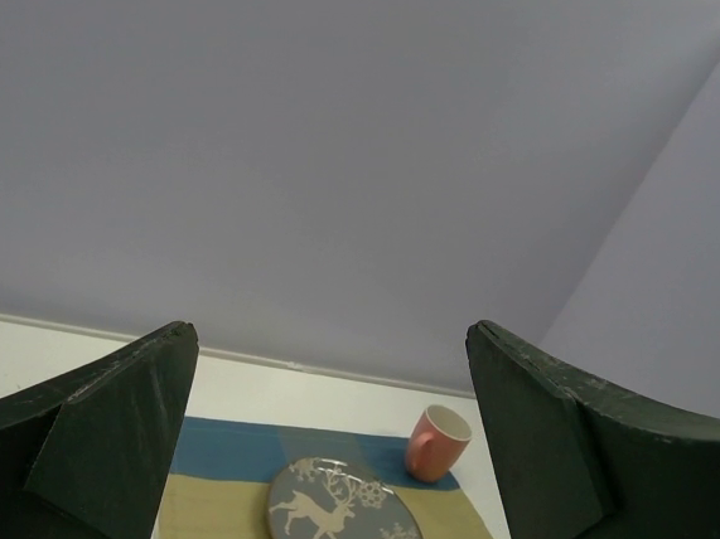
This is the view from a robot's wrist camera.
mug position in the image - (436,442)
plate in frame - yes
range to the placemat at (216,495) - 57.3 centimeters
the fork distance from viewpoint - no fork visible
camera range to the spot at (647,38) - 86.2 centimeters
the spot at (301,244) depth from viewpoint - 82.7 centimeters
